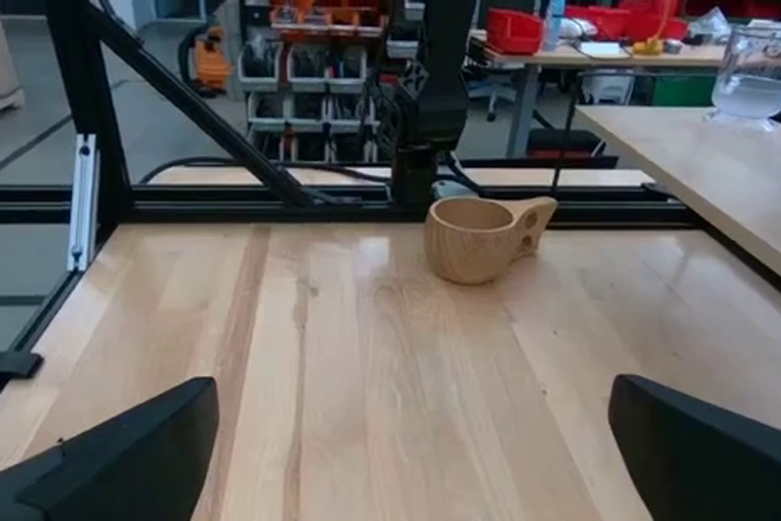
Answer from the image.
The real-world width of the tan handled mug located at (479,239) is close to 8.7 cm.
